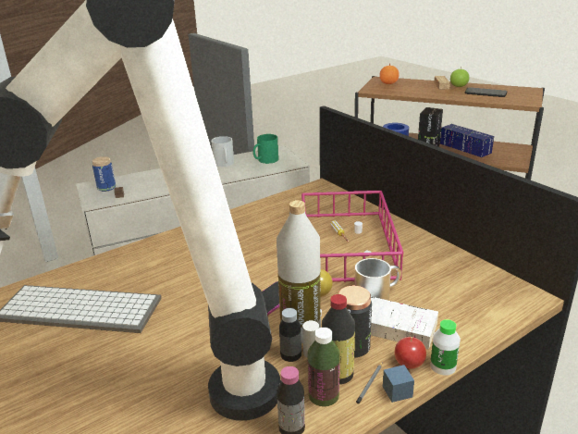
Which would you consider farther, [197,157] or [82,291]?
[82,291]

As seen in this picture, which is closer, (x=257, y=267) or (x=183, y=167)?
(x=183, y=167)

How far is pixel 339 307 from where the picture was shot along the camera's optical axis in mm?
1049

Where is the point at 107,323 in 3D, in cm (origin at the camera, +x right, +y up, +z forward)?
(-40.5, -23.7, 128.4)

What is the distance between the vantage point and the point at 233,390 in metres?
1.048

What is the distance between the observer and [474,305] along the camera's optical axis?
1.320 meters

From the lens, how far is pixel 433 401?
184.0cm

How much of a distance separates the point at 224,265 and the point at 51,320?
0.601 metres

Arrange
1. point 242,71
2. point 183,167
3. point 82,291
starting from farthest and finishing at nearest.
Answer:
1. point 242,71
2. point 82,291
3. point 183,167

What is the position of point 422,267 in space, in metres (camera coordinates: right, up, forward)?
(0.340, -0.130, 1.465)

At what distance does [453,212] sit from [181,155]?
3.024 ft

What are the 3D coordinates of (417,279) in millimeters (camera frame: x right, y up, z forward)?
(318, -155, 1419)

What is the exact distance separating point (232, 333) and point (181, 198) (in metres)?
0.254

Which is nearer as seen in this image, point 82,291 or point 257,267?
point 82,291

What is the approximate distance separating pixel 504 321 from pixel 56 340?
3.233 ft

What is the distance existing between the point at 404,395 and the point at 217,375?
1.163 feet

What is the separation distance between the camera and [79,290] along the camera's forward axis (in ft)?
4.586

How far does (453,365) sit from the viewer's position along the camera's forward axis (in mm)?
1122

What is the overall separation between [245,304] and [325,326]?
183 millimetres

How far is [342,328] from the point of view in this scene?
1.057 metres

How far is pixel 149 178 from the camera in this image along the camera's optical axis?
7.284ft

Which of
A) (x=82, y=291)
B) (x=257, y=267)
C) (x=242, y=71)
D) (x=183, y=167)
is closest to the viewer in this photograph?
(x=183, y=167)

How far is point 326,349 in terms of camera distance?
1.019 meters
